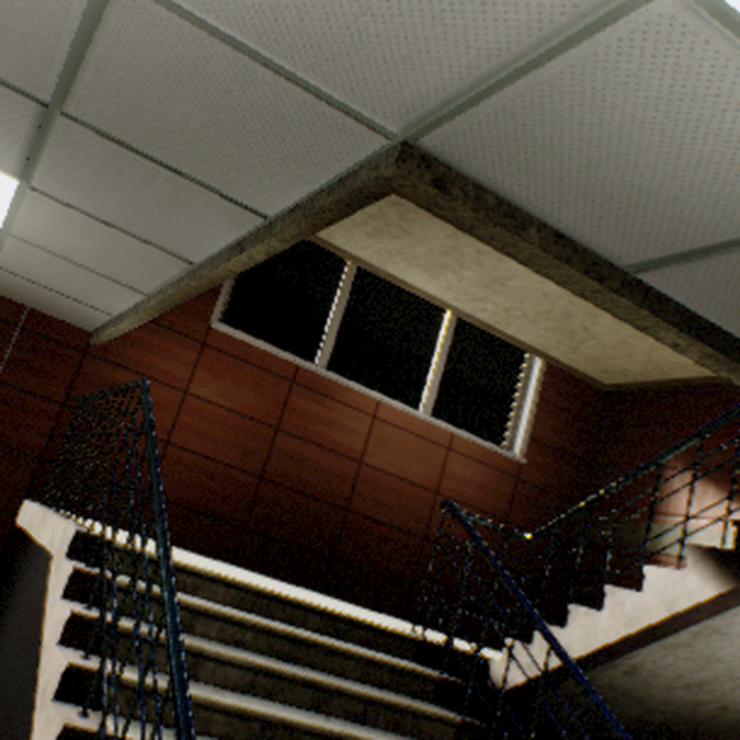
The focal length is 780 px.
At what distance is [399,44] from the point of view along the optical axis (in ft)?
6.72

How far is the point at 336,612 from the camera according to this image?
511 cm

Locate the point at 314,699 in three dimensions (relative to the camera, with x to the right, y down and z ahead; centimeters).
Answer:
(-34, 183, 438)

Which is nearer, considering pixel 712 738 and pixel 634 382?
pixel 712 738

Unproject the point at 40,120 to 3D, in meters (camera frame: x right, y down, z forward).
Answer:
(-1.36, -1.03, 3.00)

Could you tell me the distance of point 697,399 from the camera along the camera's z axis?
8.82 metres

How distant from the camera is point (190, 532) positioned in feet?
23.2

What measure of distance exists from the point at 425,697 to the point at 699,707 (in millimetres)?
2294

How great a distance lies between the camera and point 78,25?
2.31 m

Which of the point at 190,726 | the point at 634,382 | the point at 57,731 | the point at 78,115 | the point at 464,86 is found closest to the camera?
the point at 464,86

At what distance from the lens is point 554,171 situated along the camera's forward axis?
243 cm

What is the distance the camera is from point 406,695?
504cm

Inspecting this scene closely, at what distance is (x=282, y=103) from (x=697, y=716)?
19.0 ft

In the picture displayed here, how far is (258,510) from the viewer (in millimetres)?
7449

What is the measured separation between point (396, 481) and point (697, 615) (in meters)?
3.73

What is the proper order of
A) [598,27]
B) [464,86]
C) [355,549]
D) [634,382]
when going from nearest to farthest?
[598,27]
[464,86]
[355,549]
[634,382]

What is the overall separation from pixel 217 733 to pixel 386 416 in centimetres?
477

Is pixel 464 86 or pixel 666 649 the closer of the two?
pixel 464 86

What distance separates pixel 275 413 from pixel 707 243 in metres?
5.47

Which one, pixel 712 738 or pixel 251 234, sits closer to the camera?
pixel 251 234

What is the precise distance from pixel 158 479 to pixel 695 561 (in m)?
3.27

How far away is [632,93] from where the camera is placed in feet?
6.62

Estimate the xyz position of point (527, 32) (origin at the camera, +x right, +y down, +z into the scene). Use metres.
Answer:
(0.37, -0.82, 1.90)
